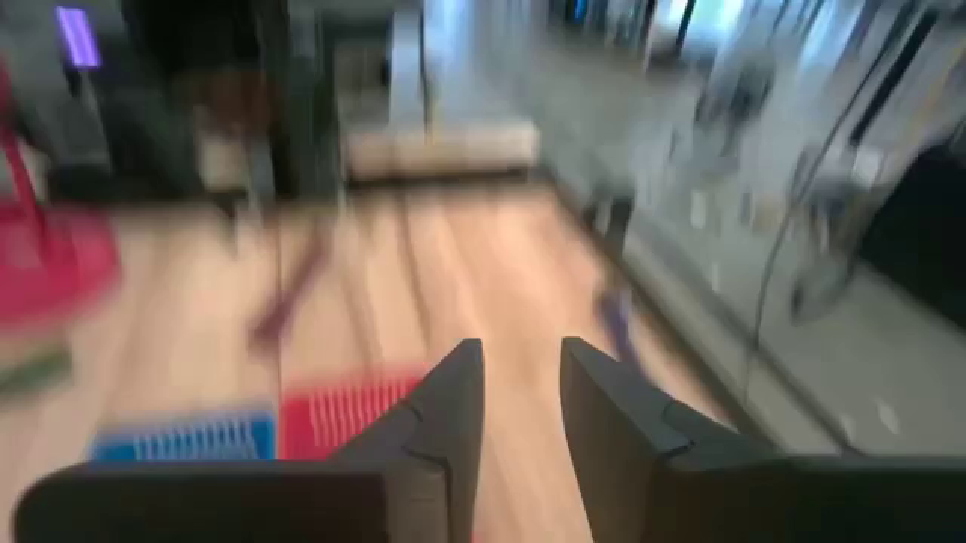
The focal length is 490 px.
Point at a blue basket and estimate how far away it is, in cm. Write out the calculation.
Pixel: (227, 436)
Edge pixels: (97, 438), (273, 435)
Apparent size = √((273 − 97)² + (438 − 435)²) = 176 px
Physical size ≈ 11.3 cm
Depth = focal length × physical size / apparent size = 490 × 11.3 / 176 = 31.5 cm
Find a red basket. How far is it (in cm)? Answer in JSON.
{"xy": [329, 412], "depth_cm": 36.3}
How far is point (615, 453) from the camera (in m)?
0.08
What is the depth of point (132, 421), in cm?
39.3
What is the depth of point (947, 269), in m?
1.81
